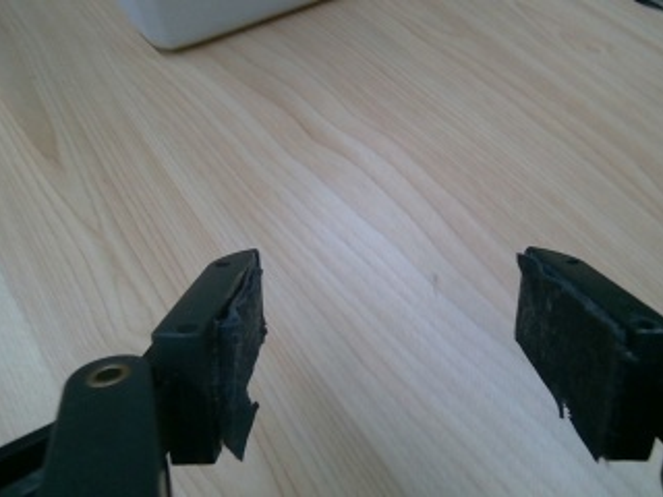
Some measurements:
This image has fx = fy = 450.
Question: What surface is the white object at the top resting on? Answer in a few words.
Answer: On a light wood-grain surface.

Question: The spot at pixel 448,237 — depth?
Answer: Roughly 0.201m.

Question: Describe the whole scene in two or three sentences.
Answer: Two black gripper fingers with ragged dark padding on their inner sides reach in from the bottom of the view, with nothing held between them. Below them is a pale surface with a wood-grain pattern. Part of a white object with a rounded corner shows at the top, and a bit of something dark is at the top right corner.

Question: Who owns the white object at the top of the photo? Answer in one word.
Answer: Unknown

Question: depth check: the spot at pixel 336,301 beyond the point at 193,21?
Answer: No.

